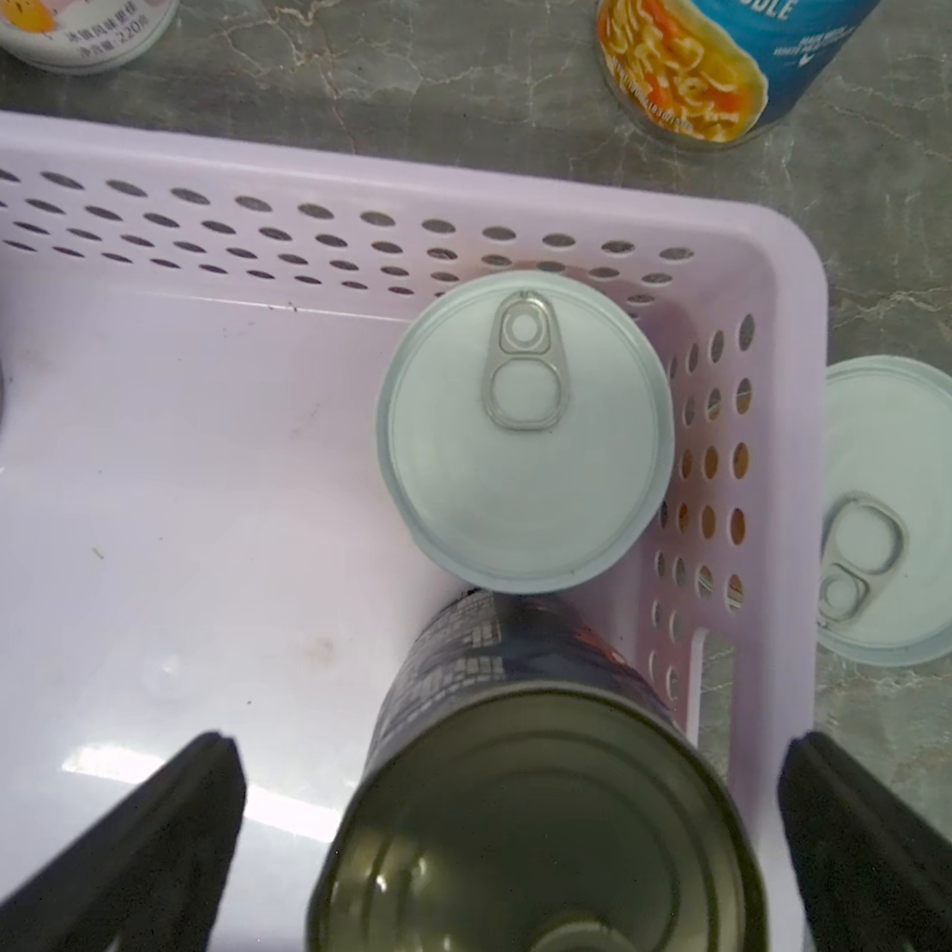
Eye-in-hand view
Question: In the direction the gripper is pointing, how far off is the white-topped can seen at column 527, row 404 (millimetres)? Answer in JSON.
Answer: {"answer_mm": 69}

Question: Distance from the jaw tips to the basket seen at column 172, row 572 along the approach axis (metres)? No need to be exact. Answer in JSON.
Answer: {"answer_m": 0.09}

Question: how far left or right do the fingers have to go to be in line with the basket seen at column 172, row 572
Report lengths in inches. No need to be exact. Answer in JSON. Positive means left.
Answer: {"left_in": 4}

